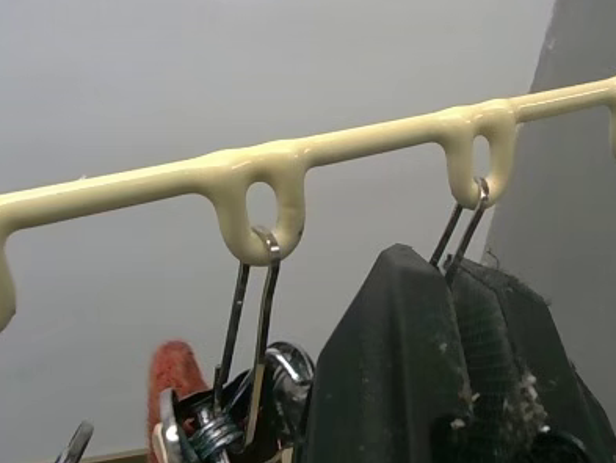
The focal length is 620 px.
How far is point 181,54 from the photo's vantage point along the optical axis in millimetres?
683

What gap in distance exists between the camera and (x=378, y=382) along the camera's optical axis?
6.5 cm

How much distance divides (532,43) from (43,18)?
0.579 m

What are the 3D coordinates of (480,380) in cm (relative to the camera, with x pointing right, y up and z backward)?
(2.0, -1.8, -7.0)

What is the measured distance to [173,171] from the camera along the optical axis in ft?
0.349

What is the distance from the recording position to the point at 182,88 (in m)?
0.699

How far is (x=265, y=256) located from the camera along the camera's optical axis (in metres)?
0.116

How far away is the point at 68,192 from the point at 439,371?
2.79 inches

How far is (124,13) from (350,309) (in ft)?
2.110

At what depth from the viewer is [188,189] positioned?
107mm

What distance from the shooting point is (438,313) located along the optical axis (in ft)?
0.243

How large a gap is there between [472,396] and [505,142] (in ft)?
0.221

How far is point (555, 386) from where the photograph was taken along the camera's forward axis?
6.6 centimetres

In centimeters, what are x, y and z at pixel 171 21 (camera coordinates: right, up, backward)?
(-14.1, 21.9, -66.4)

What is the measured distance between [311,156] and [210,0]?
1.997 ft

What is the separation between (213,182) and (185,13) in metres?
0.610

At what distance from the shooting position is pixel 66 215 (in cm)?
10.8

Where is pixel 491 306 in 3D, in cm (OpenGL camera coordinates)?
(2.4, -1.0, -7.8)
